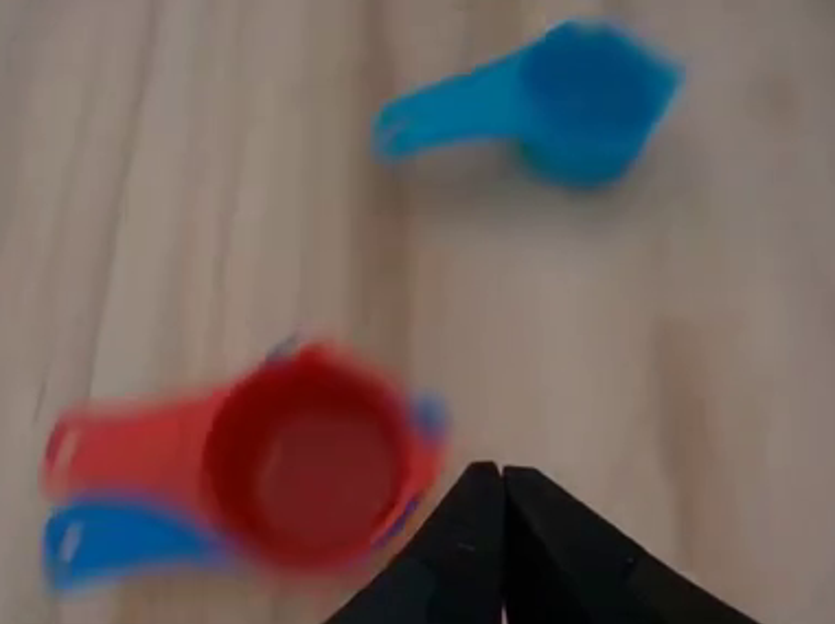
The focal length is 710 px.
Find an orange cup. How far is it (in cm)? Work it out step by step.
Position in the image: (292, 458)
Endpoints: (219, 531), (272, 362)
Apparent span = sqrt((272 - 219)**2 + (531 - 362)**2) = 177 px
Physical span ~ 6.1 cm
Depth = focal length * physical span / apparent span = 710 * 6.1 / 177 = 24.5 cm
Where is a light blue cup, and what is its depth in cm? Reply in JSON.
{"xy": [568, 97], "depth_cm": 33.5}
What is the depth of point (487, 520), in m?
0.084
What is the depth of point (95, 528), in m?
0.245
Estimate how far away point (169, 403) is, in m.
0.250
